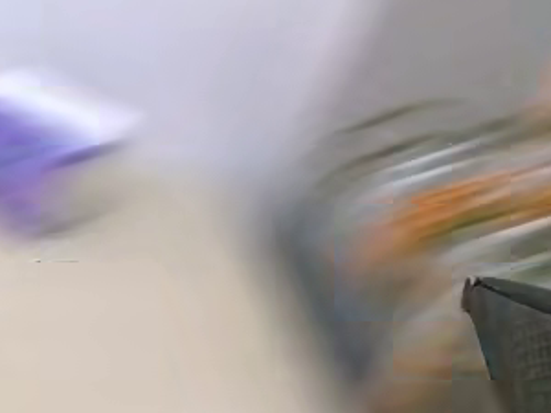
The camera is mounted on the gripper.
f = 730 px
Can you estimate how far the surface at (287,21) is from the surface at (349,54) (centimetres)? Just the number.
7.8
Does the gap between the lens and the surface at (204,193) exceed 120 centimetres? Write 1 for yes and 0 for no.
0
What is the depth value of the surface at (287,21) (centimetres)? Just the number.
82.1
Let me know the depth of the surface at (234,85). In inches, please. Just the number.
32.1
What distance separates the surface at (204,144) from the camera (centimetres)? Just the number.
82.0
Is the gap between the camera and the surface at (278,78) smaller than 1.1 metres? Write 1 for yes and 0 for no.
1
